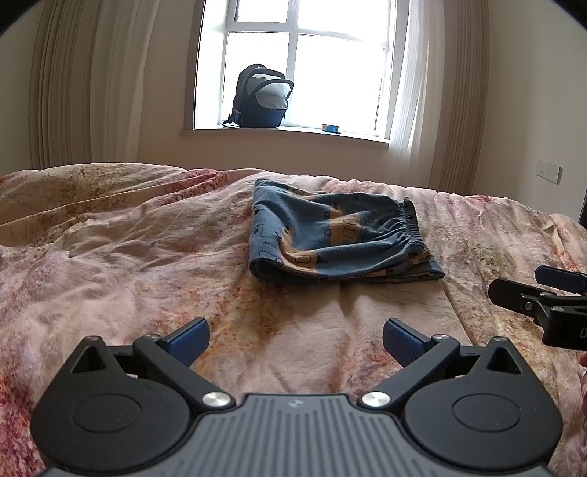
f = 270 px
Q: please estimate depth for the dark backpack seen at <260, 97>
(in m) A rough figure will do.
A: It's about 1.48 m away.
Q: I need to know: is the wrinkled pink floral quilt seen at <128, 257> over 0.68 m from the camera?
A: no
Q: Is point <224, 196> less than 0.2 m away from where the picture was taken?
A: no
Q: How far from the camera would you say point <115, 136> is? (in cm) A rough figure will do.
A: The depth is 129 cm.
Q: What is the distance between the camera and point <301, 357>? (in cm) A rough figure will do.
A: 19 cm, roughly.
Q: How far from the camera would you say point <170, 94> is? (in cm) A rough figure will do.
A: Point <170, 94> sits about 134 cm away.
